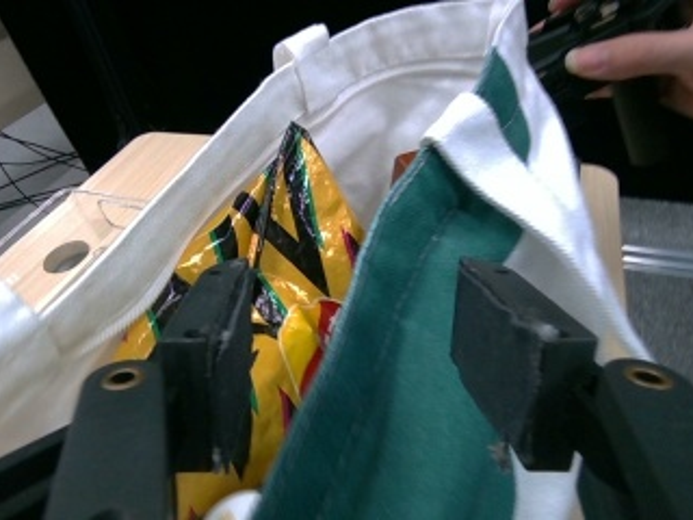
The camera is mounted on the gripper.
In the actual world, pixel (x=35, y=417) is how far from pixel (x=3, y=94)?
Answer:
1.77 m.
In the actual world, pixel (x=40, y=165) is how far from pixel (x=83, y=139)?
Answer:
0.71 m.
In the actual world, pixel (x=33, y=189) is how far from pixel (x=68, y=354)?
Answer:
2.06 m.
